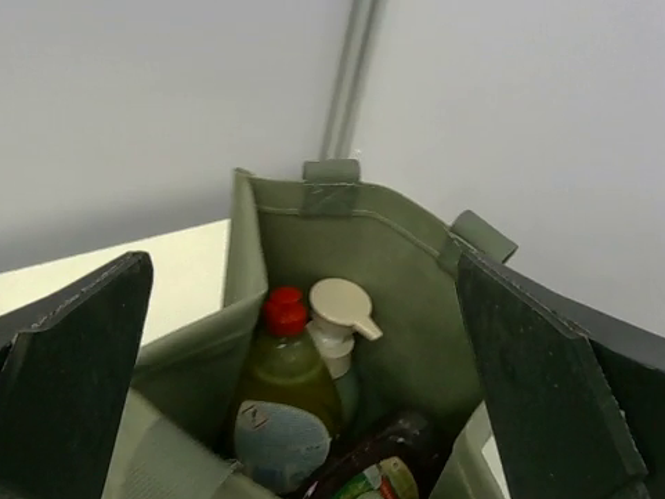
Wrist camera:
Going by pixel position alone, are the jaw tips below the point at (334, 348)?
No
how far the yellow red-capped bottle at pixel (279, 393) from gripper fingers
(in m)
Roughly 0.269 meters
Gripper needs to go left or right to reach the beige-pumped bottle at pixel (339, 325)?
Right
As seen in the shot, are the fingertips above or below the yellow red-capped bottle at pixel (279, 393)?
Above
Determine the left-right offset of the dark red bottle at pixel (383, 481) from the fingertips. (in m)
Right by 0.059 meters
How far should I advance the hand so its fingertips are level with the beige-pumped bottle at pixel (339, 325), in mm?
Roughly 101 millimeters
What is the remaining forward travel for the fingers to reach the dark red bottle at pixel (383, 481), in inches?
Roughly 0.6 inches
